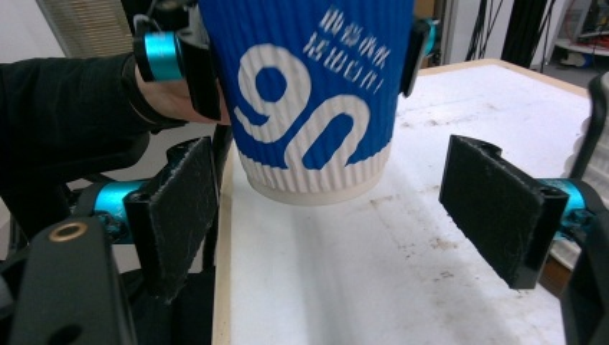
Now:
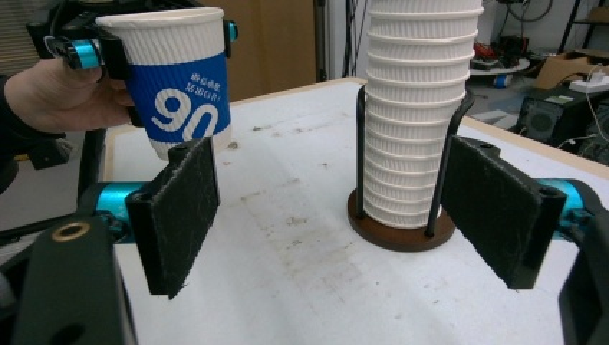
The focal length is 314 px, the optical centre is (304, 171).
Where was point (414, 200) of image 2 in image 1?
out of view
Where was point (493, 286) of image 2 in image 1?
out of view
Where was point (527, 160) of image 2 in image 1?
out of view
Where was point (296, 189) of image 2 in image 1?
hidden
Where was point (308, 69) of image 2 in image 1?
hidden
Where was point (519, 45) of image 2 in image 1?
out of view
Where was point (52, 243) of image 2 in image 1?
on the gripper
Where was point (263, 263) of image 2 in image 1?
[405, 296]
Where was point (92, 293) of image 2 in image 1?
on the gripper
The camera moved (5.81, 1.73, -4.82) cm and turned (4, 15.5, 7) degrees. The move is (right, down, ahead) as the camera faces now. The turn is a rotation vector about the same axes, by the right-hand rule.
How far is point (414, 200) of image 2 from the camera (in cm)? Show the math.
Same point in image 1: out of view, so can't triangulate
Depth: about 26.8 cm
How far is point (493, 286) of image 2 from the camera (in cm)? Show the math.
Same point in image 1: out of view, so can't triangulate
Depth: about 24.2 cm
